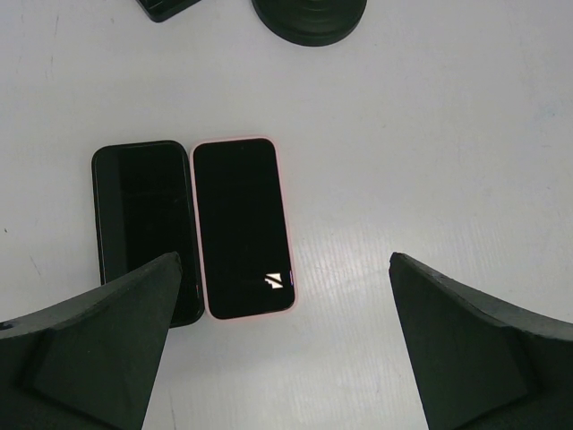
Input: Would you agree or disagree that, from the camera's view, the pink-cased phone is not on the gripper's right?
Output: agree
Input: From the wrist camera's view, which side of the pink-cased phone faces away from the gripper: right or left?
Output: left
